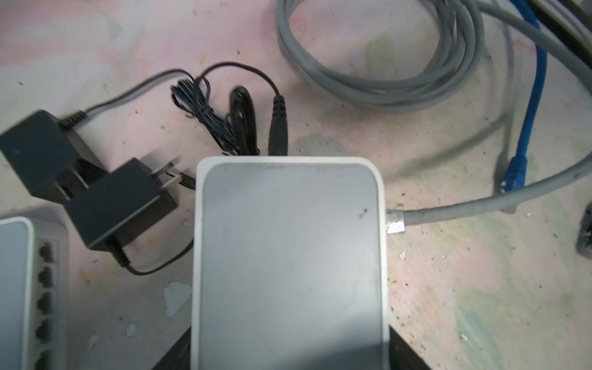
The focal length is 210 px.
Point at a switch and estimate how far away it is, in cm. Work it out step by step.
Location: (290, 256)
Edge pixels: (193, 263), (387, 263)
Span in pixels = 387 − 193 = 194 px
True span ≈ 7.0 cm
Depth = focal length × true span ÷ span in pixels = 210 × 7.0 ÷ 194 = 7.6 cm
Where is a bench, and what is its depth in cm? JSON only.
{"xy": [449, 288], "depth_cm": 15.1}
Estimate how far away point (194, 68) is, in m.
0.189
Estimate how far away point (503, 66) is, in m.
0.206
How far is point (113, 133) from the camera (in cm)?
16.9
